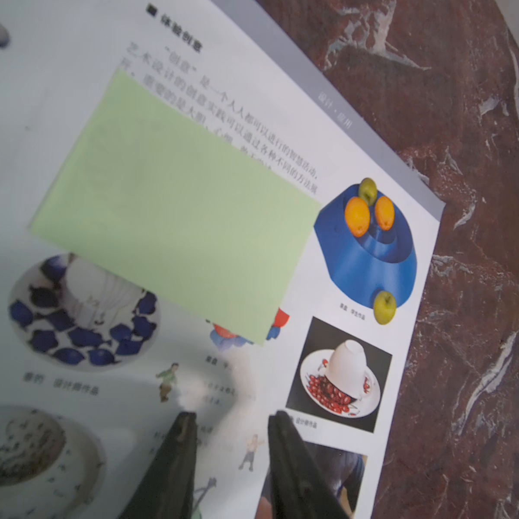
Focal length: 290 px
If we want the pale green sticky note and the booklet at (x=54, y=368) less likely to touch, which way should the pale green sticky note be nudged sideways in the picture, right or left?
=> Right
With pixel x growing to the right, is the x of the booklet minus the x of the pale green sticky note positive or negative?
=> Negative
